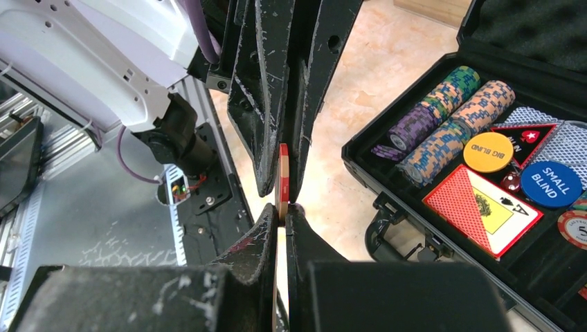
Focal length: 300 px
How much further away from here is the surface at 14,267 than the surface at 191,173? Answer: approximately 3.5 inches
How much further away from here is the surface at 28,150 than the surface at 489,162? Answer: approximately 19.8 inches
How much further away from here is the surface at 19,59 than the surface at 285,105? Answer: approximately 16.8 inches
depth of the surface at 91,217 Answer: approximately 23.4 inches
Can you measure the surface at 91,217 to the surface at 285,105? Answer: approximately 24.2 inches
